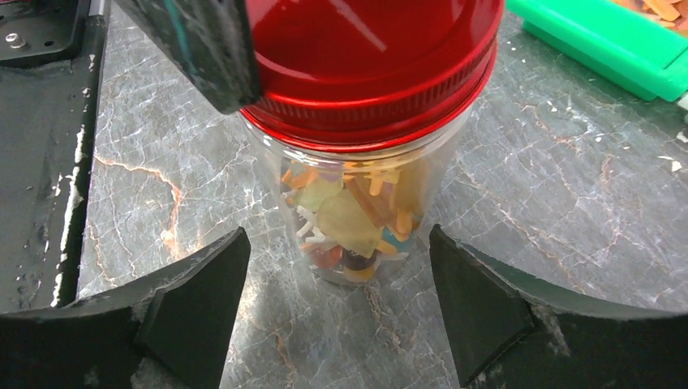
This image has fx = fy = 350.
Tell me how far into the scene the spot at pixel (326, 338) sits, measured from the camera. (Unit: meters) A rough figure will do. Its depth is about 0.16 meters.
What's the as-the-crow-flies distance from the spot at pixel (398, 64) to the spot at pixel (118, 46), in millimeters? Roughly 279 millimeters.
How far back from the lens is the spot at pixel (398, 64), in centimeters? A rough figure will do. It's about 6 centimeters away.
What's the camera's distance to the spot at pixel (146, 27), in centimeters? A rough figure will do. Estimated at 6 centimeters.
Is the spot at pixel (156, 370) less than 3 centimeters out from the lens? nope
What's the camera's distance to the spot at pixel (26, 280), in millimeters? It's 170 millimeters away.
